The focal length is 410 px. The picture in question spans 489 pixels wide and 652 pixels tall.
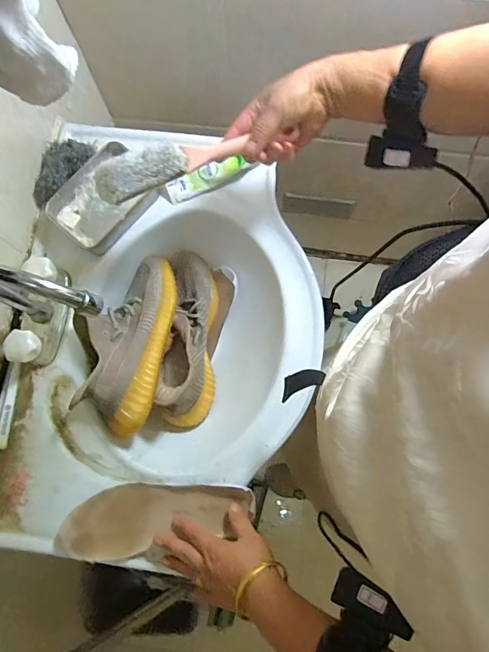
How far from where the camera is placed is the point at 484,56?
13.41 inches

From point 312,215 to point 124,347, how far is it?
74.1 centimetres

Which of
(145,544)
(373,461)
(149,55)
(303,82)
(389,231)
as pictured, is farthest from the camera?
(389,231)

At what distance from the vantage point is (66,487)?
540 mm

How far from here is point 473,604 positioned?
0.603 feet

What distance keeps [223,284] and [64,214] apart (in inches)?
9.92

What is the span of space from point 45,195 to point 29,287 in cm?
29.1

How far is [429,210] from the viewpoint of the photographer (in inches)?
40.06

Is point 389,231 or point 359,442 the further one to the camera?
point 389,231

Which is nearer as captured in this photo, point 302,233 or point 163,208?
point 163,208

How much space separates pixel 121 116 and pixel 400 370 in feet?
2.518

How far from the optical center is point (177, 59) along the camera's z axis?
676 mm

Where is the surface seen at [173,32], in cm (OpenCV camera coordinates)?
(-10.5, -43.8, 62.8)

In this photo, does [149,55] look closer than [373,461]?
No

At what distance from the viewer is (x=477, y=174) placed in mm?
588

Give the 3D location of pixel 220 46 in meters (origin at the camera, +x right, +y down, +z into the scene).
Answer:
(-0.036, -0.427, 0.641)

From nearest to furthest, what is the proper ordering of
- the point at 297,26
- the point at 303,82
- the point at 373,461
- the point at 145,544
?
the point at 373,461, the point at 303,82, the point at 145,544, the point at 297,26

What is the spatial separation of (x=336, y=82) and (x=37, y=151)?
43.5 cm

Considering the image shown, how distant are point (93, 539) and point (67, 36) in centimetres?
72.2

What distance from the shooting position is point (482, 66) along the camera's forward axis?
13.59 inches

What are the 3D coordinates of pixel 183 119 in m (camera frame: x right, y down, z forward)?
(-0.117, -0.395, 0.803)

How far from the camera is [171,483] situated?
529mm

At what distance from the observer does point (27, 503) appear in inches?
21.19
